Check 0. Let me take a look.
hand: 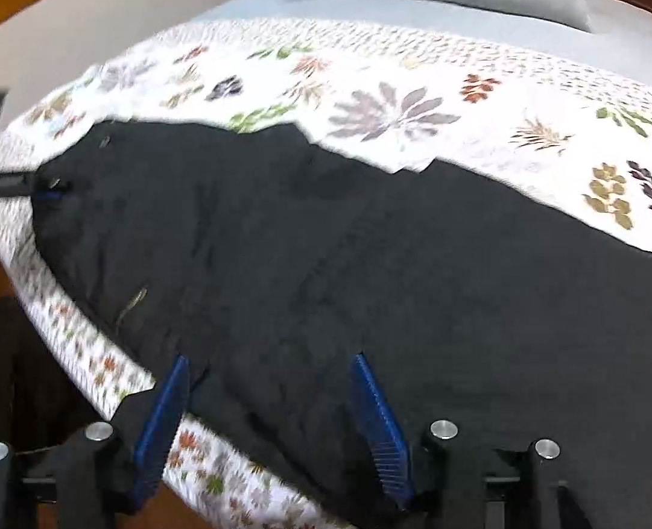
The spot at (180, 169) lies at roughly 0.313 m from the camera.
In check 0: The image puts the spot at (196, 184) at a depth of 0.296 m.
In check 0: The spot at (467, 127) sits 0.384 m from the camera.
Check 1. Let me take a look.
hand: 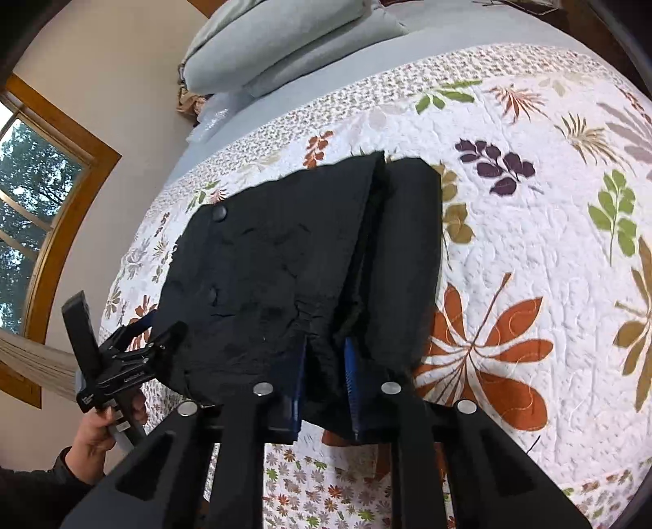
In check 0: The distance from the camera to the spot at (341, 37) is 0.632 m.
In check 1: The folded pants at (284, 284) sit 0.163 m from the camera.
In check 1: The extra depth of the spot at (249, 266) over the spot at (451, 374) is 0.051 m.
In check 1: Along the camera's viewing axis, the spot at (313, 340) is 0.129 m out.
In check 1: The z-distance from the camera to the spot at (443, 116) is 0.240 m.
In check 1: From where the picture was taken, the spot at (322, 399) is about 0.128 m away.
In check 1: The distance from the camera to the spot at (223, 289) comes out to 0.211 m.
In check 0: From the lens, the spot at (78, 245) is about 0.285 m away.
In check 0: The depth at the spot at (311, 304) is 0.224 m.
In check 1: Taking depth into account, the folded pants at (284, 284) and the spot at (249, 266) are 0.048 m apart.
